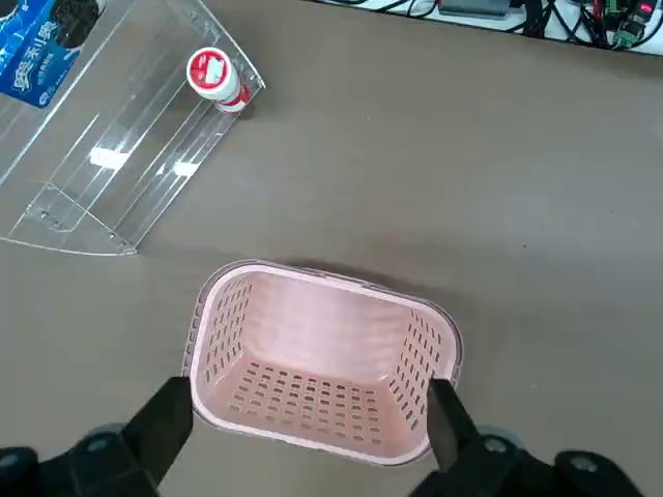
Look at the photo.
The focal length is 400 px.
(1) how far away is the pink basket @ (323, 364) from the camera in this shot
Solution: 613 millimeters
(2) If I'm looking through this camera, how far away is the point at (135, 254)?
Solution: 607 millimeters
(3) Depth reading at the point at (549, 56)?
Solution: 578 millimeters
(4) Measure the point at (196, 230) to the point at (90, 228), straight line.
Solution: 158 millimeters
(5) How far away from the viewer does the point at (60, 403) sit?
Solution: 630 millimeters
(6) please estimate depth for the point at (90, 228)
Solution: 598 millimeters
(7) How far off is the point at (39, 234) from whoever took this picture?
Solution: 596 millimeters
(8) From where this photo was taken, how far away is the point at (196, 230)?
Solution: 604 millimeters
